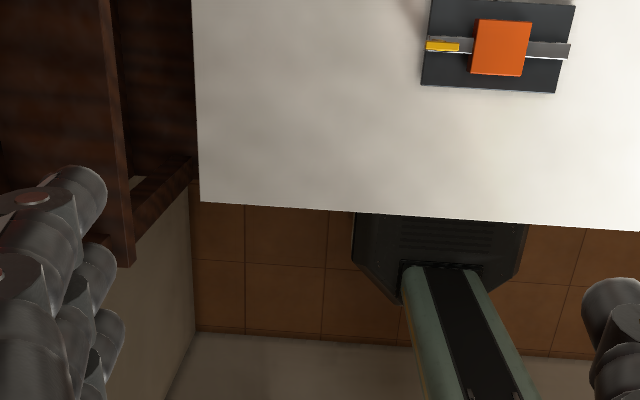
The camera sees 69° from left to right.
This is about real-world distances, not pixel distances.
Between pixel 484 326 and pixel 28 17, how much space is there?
1080 millimetres

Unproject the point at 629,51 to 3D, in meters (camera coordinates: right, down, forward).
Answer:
(0.403, -0.193, 0.603)

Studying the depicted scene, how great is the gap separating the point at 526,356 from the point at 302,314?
0.897 m

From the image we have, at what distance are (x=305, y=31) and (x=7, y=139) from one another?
39.0 cm

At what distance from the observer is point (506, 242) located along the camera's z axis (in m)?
1.366

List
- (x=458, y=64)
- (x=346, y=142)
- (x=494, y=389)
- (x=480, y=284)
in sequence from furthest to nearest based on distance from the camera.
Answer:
1. (x=480, y=284)
2. (x=494, y=389)
3. (x=346, y=142)
4. (x=458, y=64)

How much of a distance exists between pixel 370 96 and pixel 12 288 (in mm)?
603

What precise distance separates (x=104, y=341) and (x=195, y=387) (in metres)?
1.611

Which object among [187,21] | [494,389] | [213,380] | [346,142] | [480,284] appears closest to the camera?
[346,142]

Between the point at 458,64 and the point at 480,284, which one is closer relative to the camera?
the point at 458,64

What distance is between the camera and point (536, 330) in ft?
5.843

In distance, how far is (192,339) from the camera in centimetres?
180.6

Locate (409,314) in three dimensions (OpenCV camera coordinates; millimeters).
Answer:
(240, 307, 1243)

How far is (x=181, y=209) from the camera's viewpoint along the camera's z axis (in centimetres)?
157.1

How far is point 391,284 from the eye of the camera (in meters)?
1.437

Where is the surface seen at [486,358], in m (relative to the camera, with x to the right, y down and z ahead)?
(0.368, 0.350, 1.023)

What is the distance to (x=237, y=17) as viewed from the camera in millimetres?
609

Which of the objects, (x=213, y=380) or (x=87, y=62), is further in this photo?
(x=213, y=380)

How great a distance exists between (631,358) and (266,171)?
24.11 inches

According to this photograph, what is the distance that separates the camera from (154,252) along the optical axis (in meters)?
1.350

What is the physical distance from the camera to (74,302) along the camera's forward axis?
0.107m

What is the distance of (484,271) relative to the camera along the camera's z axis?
140.5cm

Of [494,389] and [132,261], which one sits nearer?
[132,261]
